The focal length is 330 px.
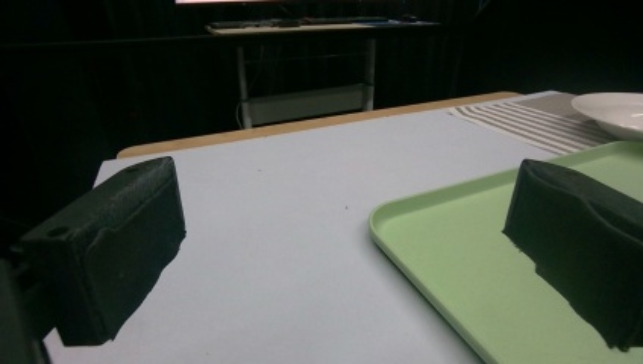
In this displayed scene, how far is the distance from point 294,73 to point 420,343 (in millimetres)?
1800

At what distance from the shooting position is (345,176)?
359mm

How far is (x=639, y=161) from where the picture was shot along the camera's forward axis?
36.7 centimetres

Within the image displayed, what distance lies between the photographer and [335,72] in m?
1.900

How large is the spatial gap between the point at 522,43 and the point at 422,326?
49.02 inches

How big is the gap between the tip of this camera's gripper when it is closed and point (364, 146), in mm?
333

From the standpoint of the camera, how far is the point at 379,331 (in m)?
0.191

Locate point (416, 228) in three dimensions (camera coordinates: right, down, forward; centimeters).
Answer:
(7.8, 3.8, 27.2)

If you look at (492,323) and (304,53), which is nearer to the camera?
(492,323)

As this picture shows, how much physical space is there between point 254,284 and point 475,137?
37.0cm

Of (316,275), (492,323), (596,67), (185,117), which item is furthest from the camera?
(185,117)

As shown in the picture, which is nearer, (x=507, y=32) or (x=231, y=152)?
(x=231, y=152)

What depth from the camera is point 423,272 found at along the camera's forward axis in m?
0.227

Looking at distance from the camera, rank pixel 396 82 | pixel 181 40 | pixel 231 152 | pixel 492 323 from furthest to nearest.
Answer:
1. pixel 396 82
2. pixel 181 40
3. pixel 231 152
4. pixel 492 323

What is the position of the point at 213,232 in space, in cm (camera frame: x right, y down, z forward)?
(-9.1, 4.2, 27.6)

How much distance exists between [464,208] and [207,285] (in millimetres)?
224

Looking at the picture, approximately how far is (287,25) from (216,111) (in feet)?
2.267

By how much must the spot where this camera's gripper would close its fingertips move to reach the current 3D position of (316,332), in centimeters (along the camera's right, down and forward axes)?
(-0.8, 9.2, 8.3)

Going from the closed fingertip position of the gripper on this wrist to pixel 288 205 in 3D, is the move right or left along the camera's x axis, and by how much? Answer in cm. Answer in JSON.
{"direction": "left", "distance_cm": 3.6}

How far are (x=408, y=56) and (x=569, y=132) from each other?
164.0cm

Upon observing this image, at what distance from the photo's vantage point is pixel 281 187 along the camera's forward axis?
34.1cm

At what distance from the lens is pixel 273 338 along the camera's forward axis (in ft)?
0.615

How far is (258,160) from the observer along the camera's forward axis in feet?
1.318

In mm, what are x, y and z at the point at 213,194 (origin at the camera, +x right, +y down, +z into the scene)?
(-109, 13, 331)

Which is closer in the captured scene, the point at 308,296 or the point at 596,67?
the point at 308,296

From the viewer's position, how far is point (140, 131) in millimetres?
1671

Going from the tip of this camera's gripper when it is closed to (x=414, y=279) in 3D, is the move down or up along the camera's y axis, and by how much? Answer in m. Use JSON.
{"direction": "down", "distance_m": 0.067}
